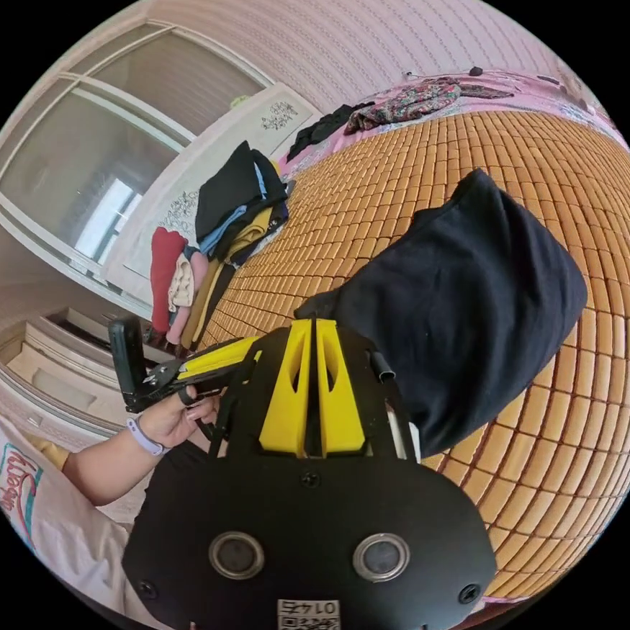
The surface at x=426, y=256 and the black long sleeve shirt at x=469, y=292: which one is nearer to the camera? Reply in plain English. The black long sleeve shirt at x=469, y=292, I think.
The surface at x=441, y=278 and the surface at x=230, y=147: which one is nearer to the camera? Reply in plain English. The surface at x=441, y=278, I think.
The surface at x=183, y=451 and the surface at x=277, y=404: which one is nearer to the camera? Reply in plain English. The surface at x=277, y=404, I think.
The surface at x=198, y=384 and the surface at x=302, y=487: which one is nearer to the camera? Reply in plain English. The surface at x=302, y=487, I think.
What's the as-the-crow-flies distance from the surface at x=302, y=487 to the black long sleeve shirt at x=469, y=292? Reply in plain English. The distance is about 15.2 cm.
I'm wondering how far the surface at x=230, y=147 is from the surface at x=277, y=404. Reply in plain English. Straight line: 131.2 cm.
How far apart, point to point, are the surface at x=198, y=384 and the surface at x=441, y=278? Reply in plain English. Best guess: 22.4 cm.
